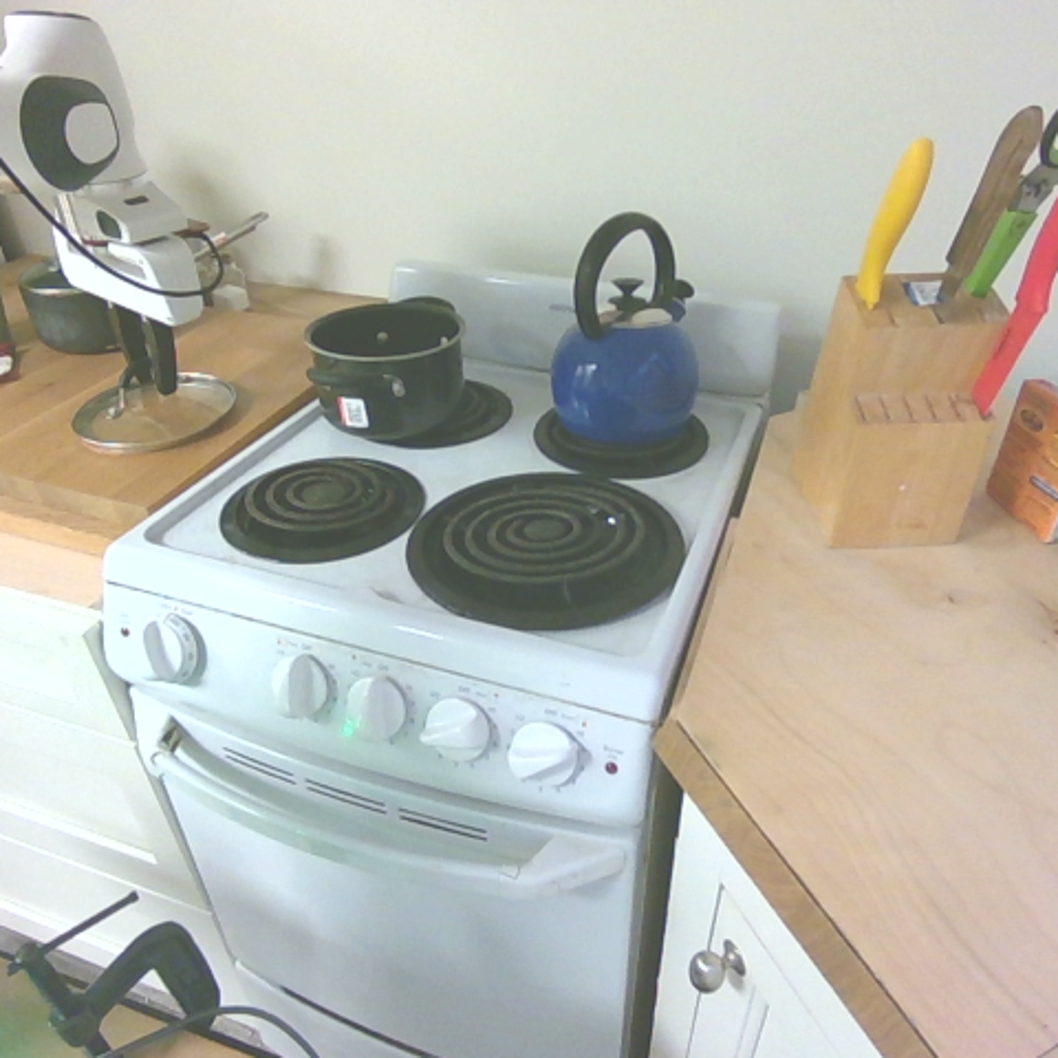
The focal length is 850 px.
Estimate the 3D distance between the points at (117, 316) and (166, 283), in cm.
13.2
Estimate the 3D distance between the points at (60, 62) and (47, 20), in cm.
3.9
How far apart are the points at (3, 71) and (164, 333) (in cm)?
26.2
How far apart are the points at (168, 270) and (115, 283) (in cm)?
8.9
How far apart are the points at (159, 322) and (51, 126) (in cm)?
21.9
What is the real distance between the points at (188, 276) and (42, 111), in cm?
17.6
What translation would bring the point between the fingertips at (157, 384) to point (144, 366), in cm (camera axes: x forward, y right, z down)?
0.2, -1.5, -1.9
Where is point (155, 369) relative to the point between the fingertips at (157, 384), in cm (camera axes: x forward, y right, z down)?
-3.8, 1.5, -0.9
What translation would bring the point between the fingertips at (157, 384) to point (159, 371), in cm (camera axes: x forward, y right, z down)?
-3.7, 1.9, -0.7
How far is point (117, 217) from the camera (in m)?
0.759
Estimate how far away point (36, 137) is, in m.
0.657
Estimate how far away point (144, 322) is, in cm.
85.1
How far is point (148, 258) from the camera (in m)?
0.771
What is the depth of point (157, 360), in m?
0.875
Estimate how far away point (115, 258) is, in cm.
81.8
